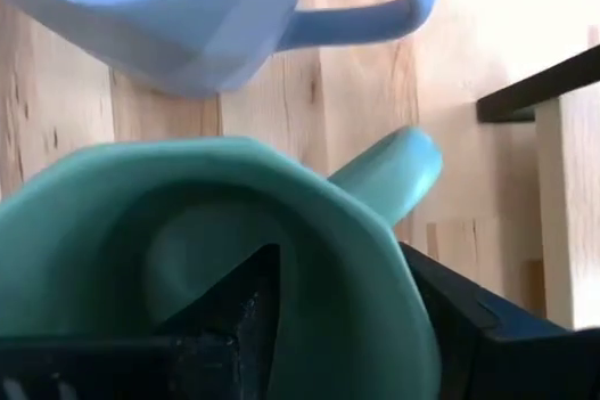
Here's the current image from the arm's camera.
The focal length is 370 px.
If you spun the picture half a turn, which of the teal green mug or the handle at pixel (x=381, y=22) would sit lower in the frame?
the handle
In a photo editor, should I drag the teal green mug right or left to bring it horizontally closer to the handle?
right
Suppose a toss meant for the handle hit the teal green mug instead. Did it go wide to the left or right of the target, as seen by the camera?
left
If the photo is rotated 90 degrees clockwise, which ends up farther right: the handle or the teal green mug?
the handle
